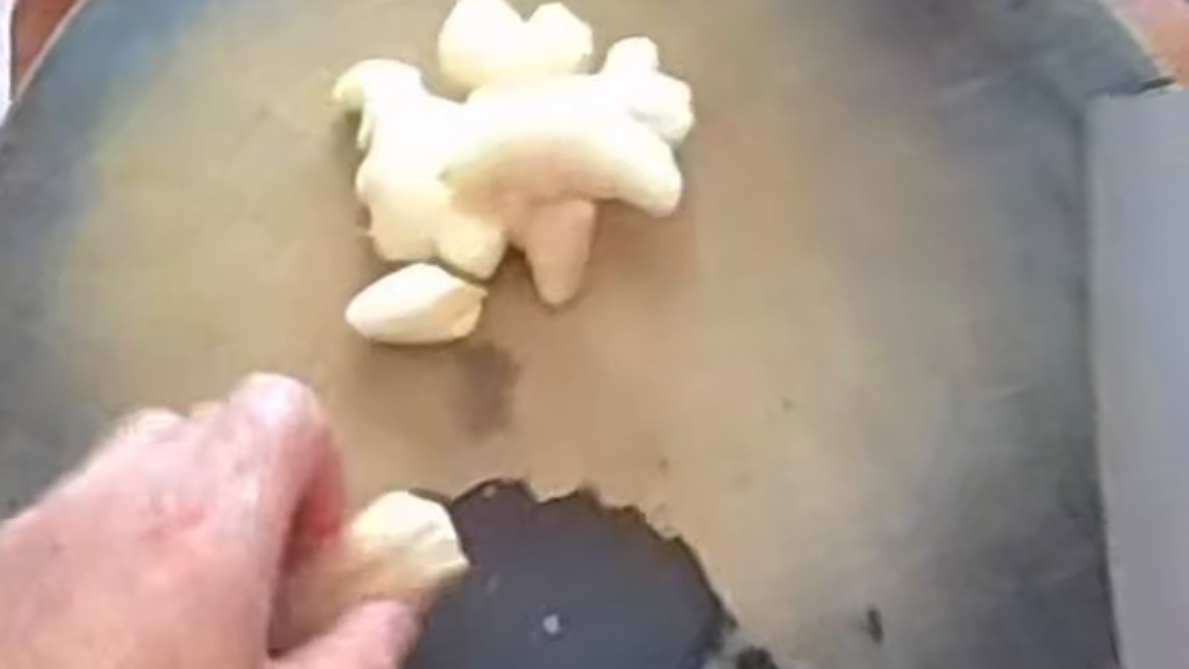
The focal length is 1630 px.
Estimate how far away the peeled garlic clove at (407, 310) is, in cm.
44.6
